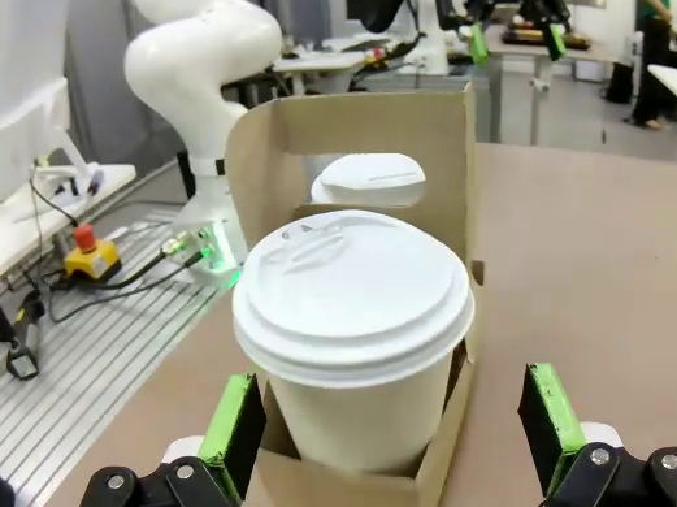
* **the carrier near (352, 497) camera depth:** 19.4 cm.
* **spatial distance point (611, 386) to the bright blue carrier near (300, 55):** No bright blue carrier in this image.
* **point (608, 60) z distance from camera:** 153.3 cm.
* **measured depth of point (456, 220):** 19.8 cm.
